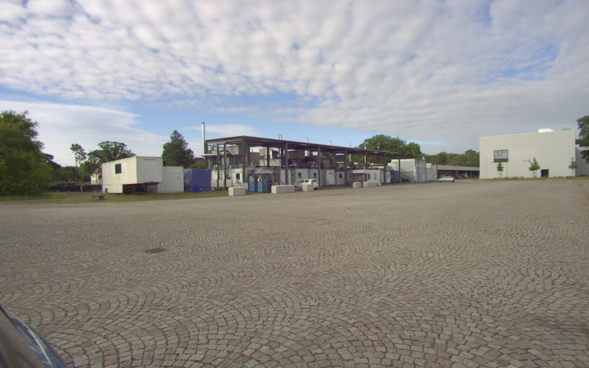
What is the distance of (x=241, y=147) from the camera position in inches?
1563

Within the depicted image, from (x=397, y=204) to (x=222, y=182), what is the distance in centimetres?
2929

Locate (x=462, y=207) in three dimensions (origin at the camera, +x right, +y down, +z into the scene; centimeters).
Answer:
(745, 101, 1429)

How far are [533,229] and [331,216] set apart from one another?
6.39 metres

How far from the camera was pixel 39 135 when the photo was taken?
42883 millimetres

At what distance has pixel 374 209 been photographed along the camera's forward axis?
14.6m

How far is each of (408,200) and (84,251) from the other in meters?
17.1

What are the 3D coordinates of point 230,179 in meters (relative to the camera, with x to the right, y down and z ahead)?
(-8.43, -0.61, 42.14)

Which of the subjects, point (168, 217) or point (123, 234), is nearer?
point (123, 234)

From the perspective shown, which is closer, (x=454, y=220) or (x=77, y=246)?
(x=77, y=246)

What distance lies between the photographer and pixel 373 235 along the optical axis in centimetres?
891

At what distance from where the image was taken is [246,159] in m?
43.9

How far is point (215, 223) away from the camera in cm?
1261

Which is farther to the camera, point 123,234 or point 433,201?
point 433,201

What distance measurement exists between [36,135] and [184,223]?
141 feet

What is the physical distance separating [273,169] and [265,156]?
9246mm

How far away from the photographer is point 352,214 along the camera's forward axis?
13.3m

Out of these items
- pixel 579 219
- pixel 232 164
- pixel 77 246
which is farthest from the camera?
pixel 232 164

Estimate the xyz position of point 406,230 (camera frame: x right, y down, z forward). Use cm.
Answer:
(328, 132, 943)

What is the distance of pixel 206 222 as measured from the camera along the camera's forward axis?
1289 cm

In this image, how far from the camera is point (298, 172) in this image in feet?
166

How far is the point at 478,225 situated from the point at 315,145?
1646 inches

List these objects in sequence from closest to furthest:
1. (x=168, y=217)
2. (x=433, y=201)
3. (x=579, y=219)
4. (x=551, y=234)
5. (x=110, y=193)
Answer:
1. (x=551, y=234)
2. (x=579, y=219)
3. (x=168, y=217)
4. (x=433, y=201)
5. (x=110, y=193)
